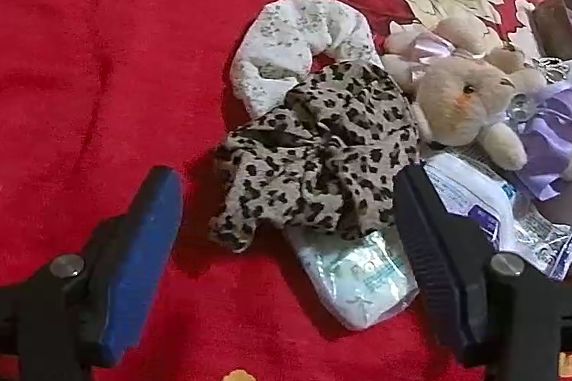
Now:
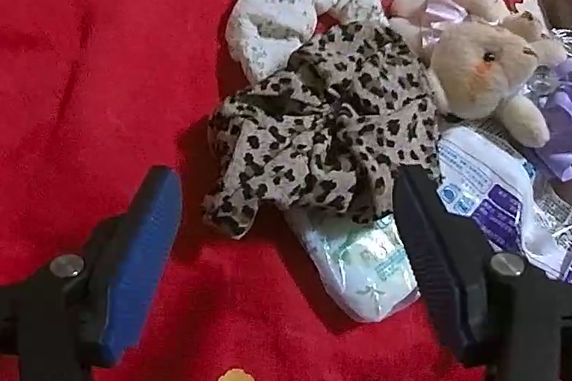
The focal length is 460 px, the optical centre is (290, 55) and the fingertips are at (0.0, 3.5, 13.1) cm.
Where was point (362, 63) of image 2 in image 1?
[349, 99]
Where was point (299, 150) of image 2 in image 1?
[291, 176]
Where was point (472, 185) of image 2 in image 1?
[453, 206]
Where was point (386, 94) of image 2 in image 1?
[371, 126]
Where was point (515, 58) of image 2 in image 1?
[492, 89]
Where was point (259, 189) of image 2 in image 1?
[256, 210]
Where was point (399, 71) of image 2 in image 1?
[385, 105]
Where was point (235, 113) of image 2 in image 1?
[236, 145]
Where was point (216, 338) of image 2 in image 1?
[218, 341]
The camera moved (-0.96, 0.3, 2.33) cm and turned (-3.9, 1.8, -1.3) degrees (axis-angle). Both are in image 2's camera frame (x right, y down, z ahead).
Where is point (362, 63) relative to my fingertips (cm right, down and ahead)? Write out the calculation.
Same point in image 1: (349, 99)
Lens distortion: small
Corrected for the turn = (349, 99) rotated by (3.9, -1.8, 1.3) degrees = (333, 69)
Parallax in x = 333 - 362 = -29 px
Pixels from centre = 333 - 290 = 43 px
Depth = (focal length * move right - pixels from centre * move ahead) / parallax = (460 * (-0.96) - 43 * 2.33) / (-29) = (-441.6 - 100.19) / (-29) = -541.79 / (-29) = 18.7 cm
Right of the camera = (x - centre x) * depth / focal length = (362 - 290) * 18.7 / 460 = 2.9 cm
Down from the camera = (y - centre y) * depth / focal length = (63 - 55) * 18.7 / 460 = 0.3 cm
From the fingertips = (right, down, depth) - fingertips = (2.9, 0.3, 18.7) - (0.0, 3.5, 13.1) = (2.9, -3.2, 5.6) cm
If I closed now, would that point be between the fingertips? no
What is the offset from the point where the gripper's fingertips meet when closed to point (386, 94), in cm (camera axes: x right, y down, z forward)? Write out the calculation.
Same point in image 1: (371, 126)
Lens distortion: small
Corrected for the turn = (371, 126) rotated by (3.9, -1.8, 1.3) degrees = (354, 96)
Parallax in x = 354 - 386 = -32 px
Pixels from centre = 354 - 290 = 64 px
Depth = (focal length * move right - pixels from centre * move ahead) / parallax = (460 * (-0.96) - 64 * 2.33) / (-32) = (-441.6 - 149.12) / (-32) = -590.72 / (-32) = 18.5 cm
Right of the camera = (x - centre x) * depth / focal length = (386 - 290) * 18.5 / 460 = 3.9 cm
Down from the camera = (y - centre y) * depth / focal length = (94 - 55) * 18.5 / 460 = 1.6 cm
From the fingertips = (right, down, depth) - fingertips = (3.9, 1.6, 18.5) - (0.0, 3.5, 13.1) = (3.9, -1.9, 5.4) cm
If I closed now, would that point be between the fingertips? no
